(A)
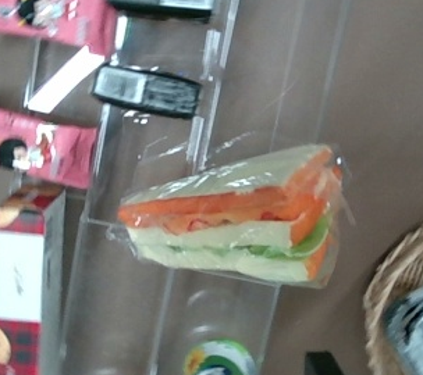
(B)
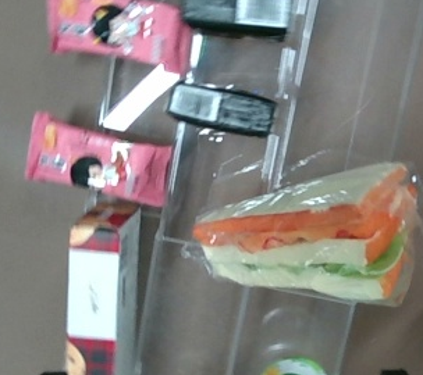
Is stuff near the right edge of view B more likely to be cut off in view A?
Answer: no
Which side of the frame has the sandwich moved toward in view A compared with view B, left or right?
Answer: left
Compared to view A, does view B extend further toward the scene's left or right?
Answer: left
